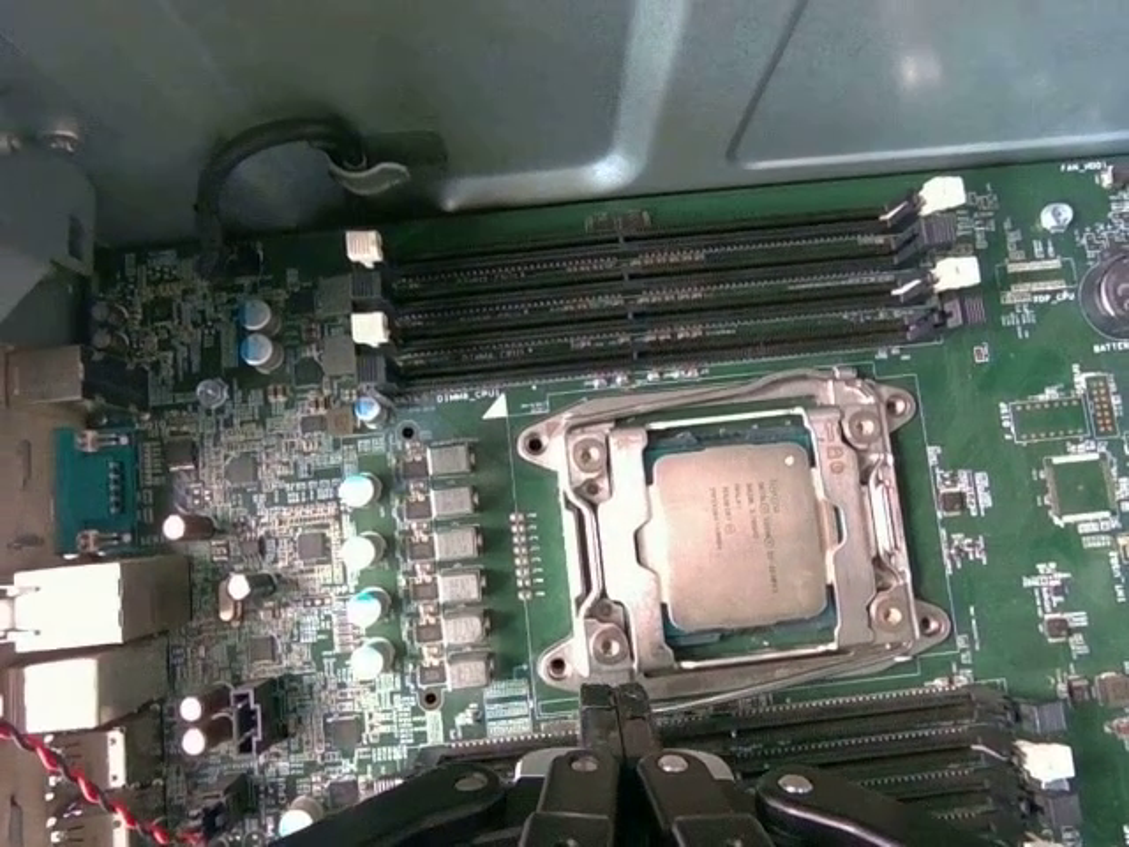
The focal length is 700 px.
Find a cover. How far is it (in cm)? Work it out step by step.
Pixel: (863, 510)
Edge pixels: (566, 563), (900, 517)
Size in pixels = √((900 - 566)² + (563 - 517)²) = 337 px
Real size ≈ 8.3 cm
Distance from the camera = focal length · real size / size in pixels = 700 · 8.3 / 337 = 17.2 cm
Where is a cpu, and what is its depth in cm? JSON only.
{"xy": [736, 530], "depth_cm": 16.9}
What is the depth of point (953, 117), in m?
0.166
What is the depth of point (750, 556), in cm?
16.9
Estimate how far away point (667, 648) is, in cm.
16.6
